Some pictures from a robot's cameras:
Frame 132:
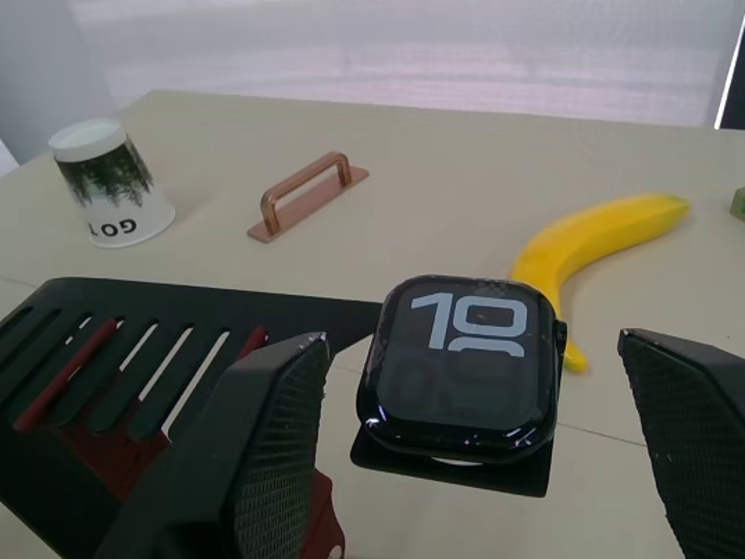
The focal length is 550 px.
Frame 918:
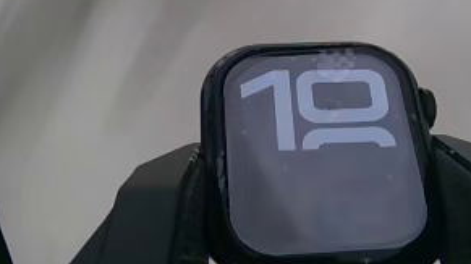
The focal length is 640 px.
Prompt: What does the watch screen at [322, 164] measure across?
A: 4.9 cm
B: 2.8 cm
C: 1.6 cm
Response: B: 2.8 cm

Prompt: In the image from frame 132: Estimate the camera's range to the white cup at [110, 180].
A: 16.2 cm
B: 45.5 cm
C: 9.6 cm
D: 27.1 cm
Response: B: 45.5 cm

